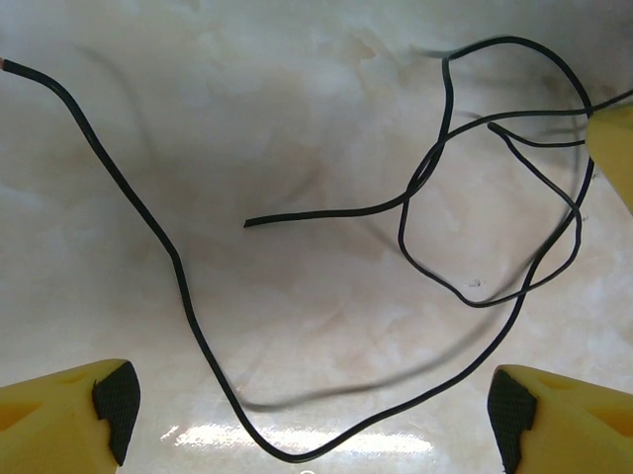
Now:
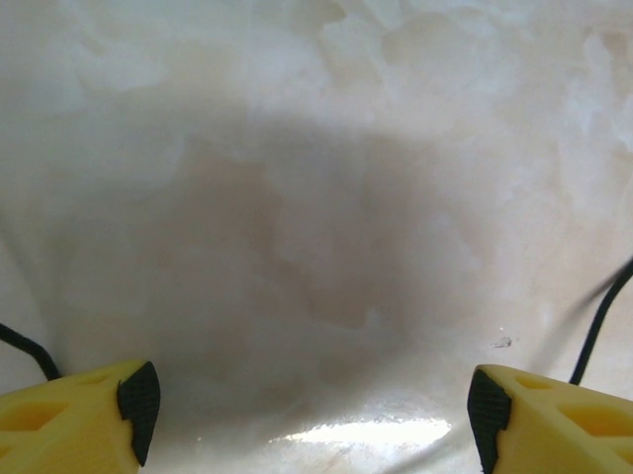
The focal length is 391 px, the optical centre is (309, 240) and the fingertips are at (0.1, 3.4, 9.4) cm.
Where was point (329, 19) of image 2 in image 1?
[364, 56]
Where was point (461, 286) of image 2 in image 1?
[445, 241]
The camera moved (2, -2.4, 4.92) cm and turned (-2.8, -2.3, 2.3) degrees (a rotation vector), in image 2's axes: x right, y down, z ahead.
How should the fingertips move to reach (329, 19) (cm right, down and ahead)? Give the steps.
Same point in image 1: (364, 56)
Lens distortion: small
With the camera's turn undone = (364, 56) rotated by (2.8, 2.3, -2.3) degrees = (374, 28)
Parallax in x = 374 - 329 = 45 px
Pixels from centre = 374 - 309 = 65 px
Depth = (focal length * move right - pixels from centre * move ahead) / parallax = (391 * 2 - 65 * 4.92) / 45 = (782 - 319.8) / 45 = 462.2 / 45 = 10.3 cm
Right of the camera = (x - centre x) * depth / focal length = (329 - 309) * 10.3 / 391 = 0.5 cm
Down from the camera = (y - centre y) * depth / focal length = (19 - 240) * 10.3 / 391 = -5.8 cm
From the fingertips = (right, down, depth) - fingertips = (0.5, -5.8, 10.3) - (0.1, 3.4, 9.4) = (0.4, -9.2, 0.9) cm
Would the fingertips close on that exact spot? no
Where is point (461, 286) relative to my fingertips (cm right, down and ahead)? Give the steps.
Same point in image 1: (445, 241)
Lens distortion: small
With the camera's turn undone = (445, 241) rotated by (2.8, 2.3, -2.3) degrees = (463, 216)
Parallax in y = 216 - 286 = -70 px
Pixels from centre = 216 - 240 = -24 px
Depth = (focal length * move down - pixels from centre * move ahead) / parallax = (391 * (-2.4) - (-24) * 4.92) / (-70) = (-938.4 - (-118.08)) / (-70) = -820.32 / (-70) = 11.7 cm
Right of the camera = (x - centre x) * depth / focal length = (461 - 309) * 11.7 / 391 = 4.5 cm
Down from the camera = (y - centre y) * depth / focal length = (286 - 240) * 11.7 / 391 = 1.4 cm
From the fingertips = (right, down, depth) - fingertips = (4.5, 1.4, 11.7) - (0.1, 3.4, 9.4) = (4.4, -2.0, 2.3) cm
Would the fingertips close on that exact spot? no
